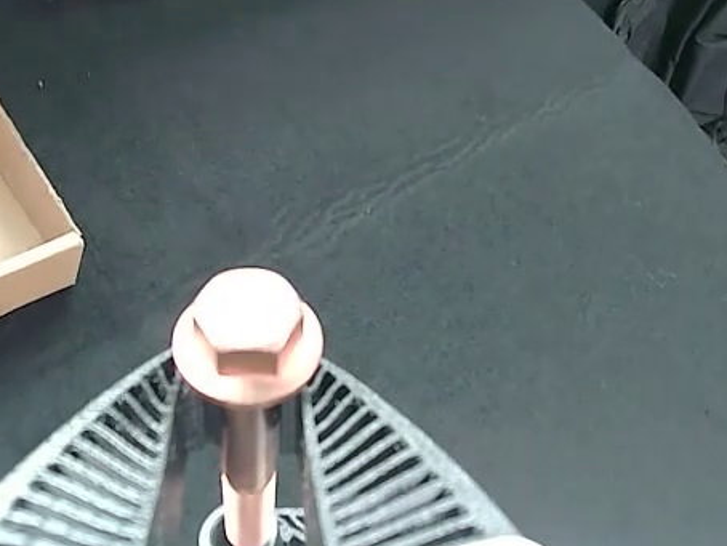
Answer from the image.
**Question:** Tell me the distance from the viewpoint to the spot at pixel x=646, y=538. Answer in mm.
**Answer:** About 408 mm.

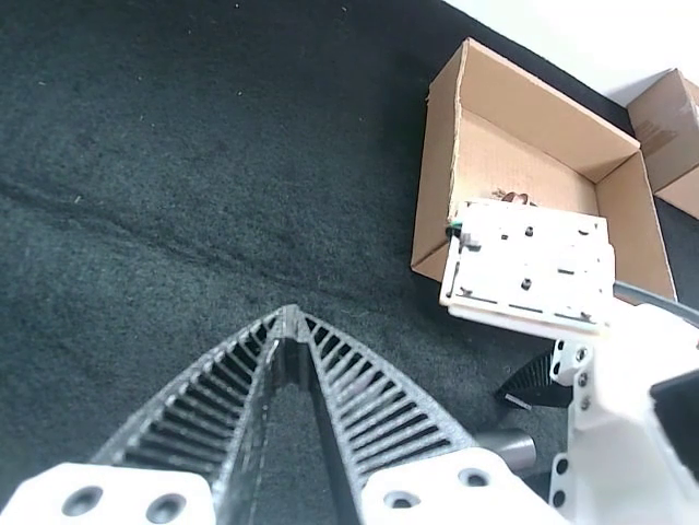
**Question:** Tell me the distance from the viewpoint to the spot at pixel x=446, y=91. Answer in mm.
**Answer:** About 295 mm.

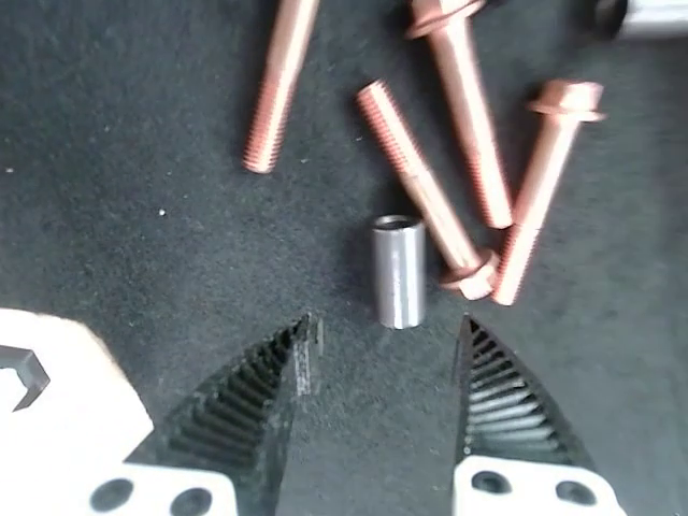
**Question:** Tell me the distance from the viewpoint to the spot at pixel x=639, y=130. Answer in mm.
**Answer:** About 183 mm.

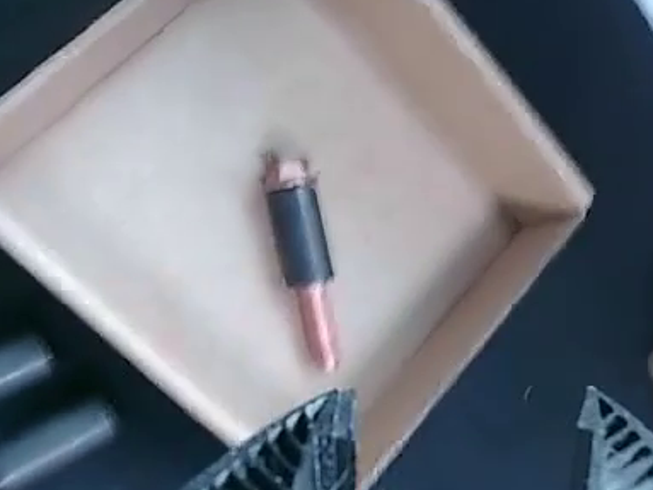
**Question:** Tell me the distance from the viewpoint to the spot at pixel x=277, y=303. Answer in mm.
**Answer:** About 289 mm.

